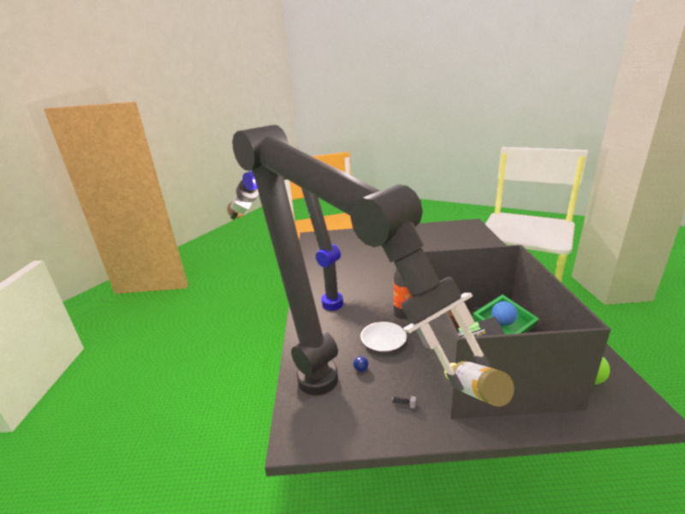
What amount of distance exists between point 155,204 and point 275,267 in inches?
36.12

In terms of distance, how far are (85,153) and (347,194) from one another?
7.531 ft

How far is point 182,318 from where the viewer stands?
2361mm

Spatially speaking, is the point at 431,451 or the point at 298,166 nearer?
the point at 298,166

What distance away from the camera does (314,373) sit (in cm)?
92.8

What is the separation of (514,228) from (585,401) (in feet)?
4.68

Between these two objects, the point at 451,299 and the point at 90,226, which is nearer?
the point at 451,299

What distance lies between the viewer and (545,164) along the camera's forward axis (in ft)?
6.87

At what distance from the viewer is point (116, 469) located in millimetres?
1470

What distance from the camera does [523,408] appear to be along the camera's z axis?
84.0 centimetres

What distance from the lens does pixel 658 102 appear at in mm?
1739

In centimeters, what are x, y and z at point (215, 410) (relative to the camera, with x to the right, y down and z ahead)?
(-56.0, 67.7, 169.3)

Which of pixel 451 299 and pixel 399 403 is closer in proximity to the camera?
pixel 451 299

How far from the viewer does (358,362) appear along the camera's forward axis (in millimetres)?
979

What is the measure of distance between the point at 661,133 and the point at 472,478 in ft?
5.72

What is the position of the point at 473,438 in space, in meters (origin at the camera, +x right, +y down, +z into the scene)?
(0.275, 0.379, 0.804)

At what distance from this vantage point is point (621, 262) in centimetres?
207.6
